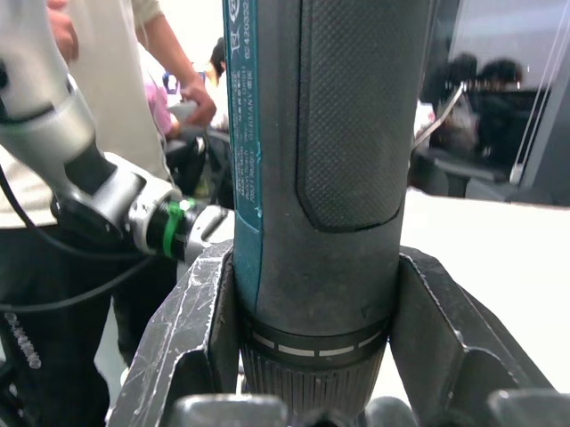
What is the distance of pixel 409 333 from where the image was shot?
75mm

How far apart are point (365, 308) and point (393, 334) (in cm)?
1.8

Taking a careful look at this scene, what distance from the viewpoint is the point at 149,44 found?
0.809 meters

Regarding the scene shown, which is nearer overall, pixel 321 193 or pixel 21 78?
pixel 321 193

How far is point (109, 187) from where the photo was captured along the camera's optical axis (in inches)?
11.82

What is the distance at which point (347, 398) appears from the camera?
83 mm

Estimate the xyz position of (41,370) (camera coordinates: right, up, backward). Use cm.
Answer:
(-42.8, -28.1, -60.8)

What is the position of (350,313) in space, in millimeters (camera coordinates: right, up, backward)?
(13, -21, -72)

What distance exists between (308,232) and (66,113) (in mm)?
265

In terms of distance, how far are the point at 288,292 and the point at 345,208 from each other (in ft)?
0.066

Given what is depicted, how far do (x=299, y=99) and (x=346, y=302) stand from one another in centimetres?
4.0

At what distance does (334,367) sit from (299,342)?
0.036 ft

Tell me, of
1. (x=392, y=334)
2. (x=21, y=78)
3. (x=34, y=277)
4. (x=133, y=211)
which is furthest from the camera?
(x=34, y=277)

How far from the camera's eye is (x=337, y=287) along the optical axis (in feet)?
0.224

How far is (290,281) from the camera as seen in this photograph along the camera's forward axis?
0.068 metres

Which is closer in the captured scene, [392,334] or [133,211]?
[392,334]

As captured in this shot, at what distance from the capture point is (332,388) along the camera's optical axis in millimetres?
80

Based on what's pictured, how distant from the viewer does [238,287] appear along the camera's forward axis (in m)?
0.078

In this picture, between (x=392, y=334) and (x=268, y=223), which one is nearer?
(x=268, y=223)

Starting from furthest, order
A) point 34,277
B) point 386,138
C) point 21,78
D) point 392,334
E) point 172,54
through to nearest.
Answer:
point 172,54 → point 34,277 → point 21,78 → point 392,334 → point 386,138

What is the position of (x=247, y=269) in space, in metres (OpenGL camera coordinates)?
(-0.008, -0.012, -0.073)

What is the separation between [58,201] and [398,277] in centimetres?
31.0

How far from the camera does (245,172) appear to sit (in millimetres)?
66
